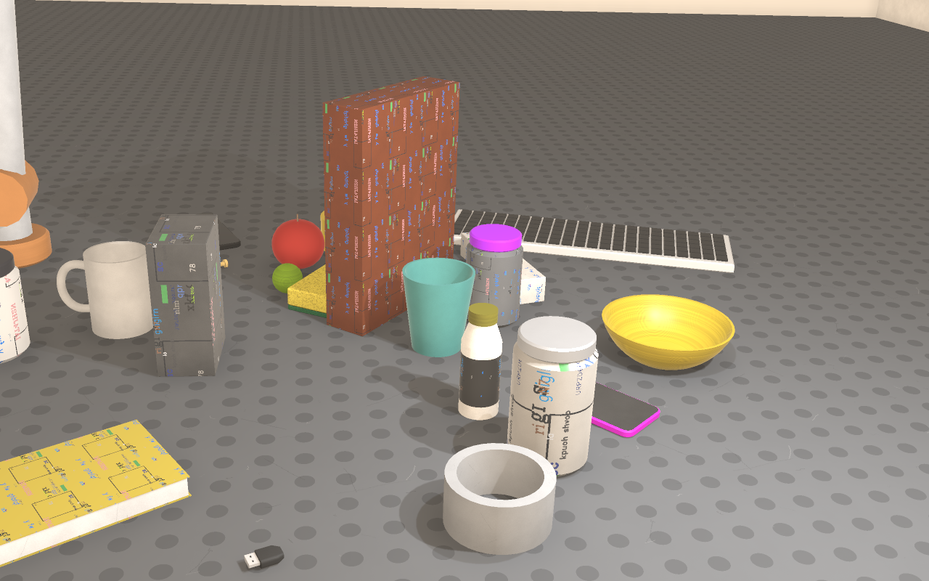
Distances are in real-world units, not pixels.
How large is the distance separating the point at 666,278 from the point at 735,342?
0.206 meters

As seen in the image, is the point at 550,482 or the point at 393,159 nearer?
the point at 550,482

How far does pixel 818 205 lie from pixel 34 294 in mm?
1287

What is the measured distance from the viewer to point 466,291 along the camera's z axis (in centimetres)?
110.5

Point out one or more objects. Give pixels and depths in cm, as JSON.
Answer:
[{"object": "bottle", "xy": [480, 364], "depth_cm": 98.1}, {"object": "mug", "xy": [113, 289], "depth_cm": 111.8}]

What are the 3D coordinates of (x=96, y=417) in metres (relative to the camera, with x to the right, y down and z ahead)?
(-0.373, 0.129, 0.982)

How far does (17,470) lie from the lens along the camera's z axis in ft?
2.811

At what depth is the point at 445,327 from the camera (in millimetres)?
1113

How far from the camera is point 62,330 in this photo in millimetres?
1157

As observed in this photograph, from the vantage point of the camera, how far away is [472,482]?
876mm

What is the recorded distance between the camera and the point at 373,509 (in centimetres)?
86.1

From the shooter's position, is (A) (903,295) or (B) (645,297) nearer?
(B) (645,297)

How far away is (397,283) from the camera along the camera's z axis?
121.3 centimetres

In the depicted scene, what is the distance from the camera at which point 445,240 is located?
4.236 ft

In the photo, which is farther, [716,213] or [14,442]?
[716,213]

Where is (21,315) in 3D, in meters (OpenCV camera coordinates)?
(-0.495, 0.028, 1.083)

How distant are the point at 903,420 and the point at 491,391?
1.468 feet

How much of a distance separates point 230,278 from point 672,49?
90.67 inches
